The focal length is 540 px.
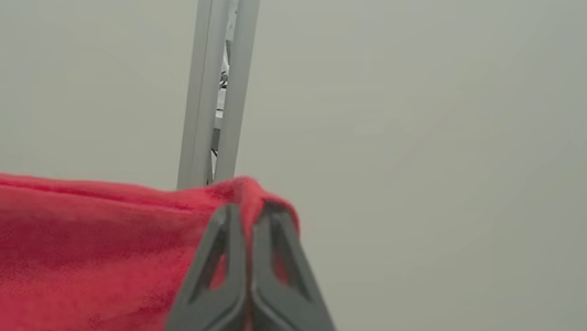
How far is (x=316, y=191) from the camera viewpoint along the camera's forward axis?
0.57 meters

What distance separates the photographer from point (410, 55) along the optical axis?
52.9 centimetres

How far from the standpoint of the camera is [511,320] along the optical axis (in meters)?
0.56

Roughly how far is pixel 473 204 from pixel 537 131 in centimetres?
8.8

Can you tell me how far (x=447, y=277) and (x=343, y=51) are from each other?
0.25 meters

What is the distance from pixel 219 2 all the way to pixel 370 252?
0.988ft

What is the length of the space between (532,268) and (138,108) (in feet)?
1.45

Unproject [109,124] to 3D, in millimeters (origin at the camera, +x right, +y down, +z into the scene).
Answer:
(-214, -49, 614)

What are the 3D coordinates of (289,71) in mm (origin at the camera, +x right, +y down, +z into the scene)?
(-6, -97, 560)

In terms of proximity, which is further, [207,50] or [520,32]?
[207,50]

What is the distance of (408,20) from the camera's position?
524mm

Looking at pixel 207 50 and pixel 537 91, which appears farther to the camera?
pixel 207 50

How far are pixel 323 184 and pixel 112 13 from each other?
0.30 m

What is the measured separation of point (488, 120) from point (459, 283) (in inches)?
6.46

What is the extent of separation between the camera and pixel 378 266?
0.57 m

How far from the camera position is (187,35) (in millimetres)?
571

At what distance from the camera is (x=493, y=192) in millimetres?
532

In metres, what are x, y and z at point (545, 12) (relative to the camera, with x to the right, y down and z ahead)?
(0.220, -0.134, 0.497)

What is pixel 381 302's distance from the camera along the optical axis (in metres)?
0.58

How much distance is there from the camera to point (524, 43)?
504mm
